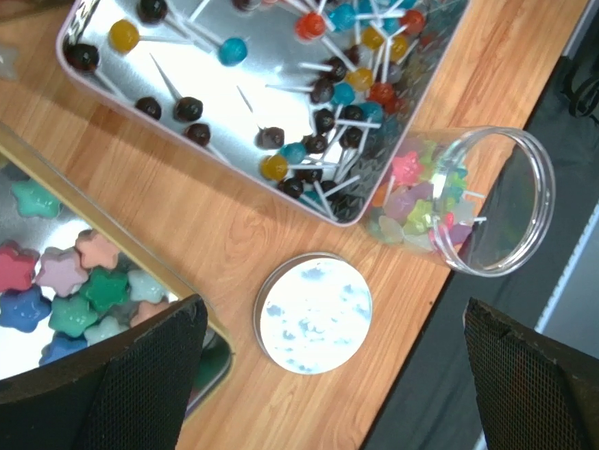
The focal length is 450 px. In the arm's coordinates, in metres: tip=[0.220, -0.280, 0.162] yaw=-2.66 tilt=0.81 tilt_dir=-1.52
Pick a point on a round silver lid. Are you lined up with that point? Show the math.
Round silver lid: pixel (312, 311)
Spot straight below the gripper: (239, 245)
Offset right in the picture ≈ 0.047 m
Offset up in the picture ≈ -0.047 m
Picture right, in the arm's axes = (cos(yaw), sin(yaw)) = (cos(-2.66), sin(-2.66)) = (-0.886, -0.463)
Picture up, in the arm's axes = (-sin(yaw), cos(yaw)) = (0.463, -0.886)
Move = offset right × picture right + offset up × picture up = 0.047 × (-0.886, -0.463) + (-0.047) × (0.463, -0.886) = (-0.063, 0.020) m
Target = tip + move = (0.220, -0.280) + (-0.063, 0.020) = (0.157, -0.260) m
Length of the move = √((-0.063)² + 0.020²) = 0.066 m
Lined up (within 0.02 m)? 0.066 ≥ 0.02, so no
